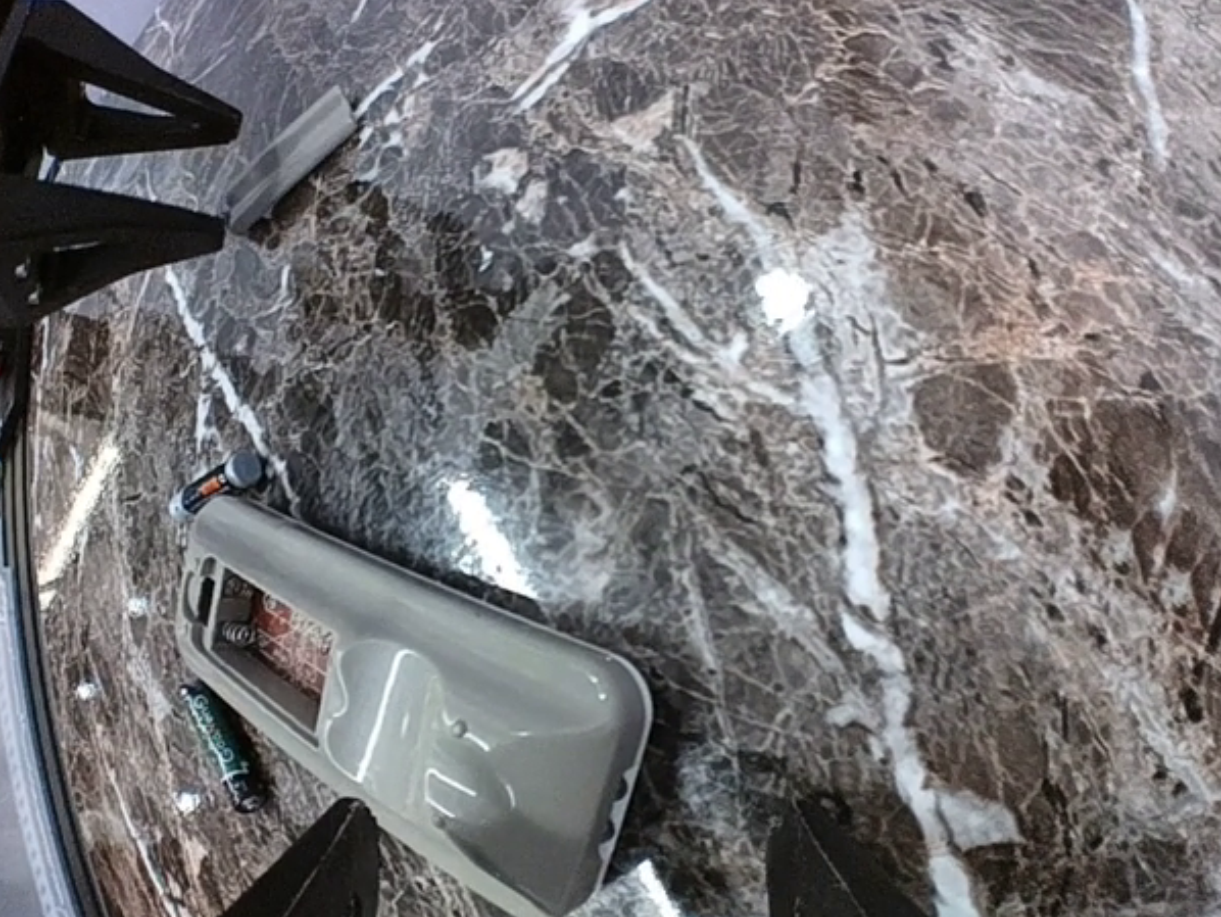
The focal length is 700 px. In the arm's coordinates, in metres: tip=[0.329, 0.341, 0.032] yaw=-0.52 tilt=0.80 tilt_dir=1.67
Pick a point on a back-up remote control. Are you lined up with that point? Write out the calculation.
Back-up remote control: at (454, 728)
Where the gripper would land, going straight down: (588, 833)
Gap right in the image ≈ -0.020 m
Gap up in the image ≈ 0.016 m
Image right, in the arm's axes = (cos(yaw), sin(yaw)) = (cos(-0.52), sin(-0.52)) = (0.868, -0.497)
Image up, in the arm's axes = (-sin(yaw), cos(yaw)) = (0.497, 0.868)
Move = gap right × image right + gap up × image up = -0.020 × (0.868, -0.497) + 0.016 × (0.497, 0.868) = (-0.009, 0.024) m
Goal = tip + move = (0.329, 0.341) + (-0.009, 0.024) = (0.320, 0.365) m
Distance to move = √((-0.009)² + 0.024²) = 0.026 m
Lined up (within 0.02 m)? 0.026 ≥ 0.02, so no
